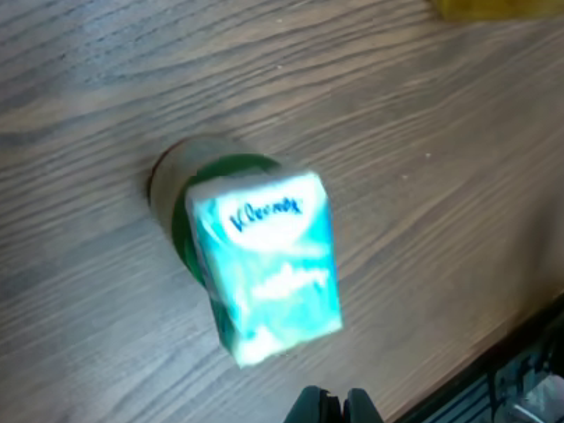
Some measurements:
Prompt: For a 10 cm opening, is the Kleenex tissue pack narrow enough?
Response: Yes.

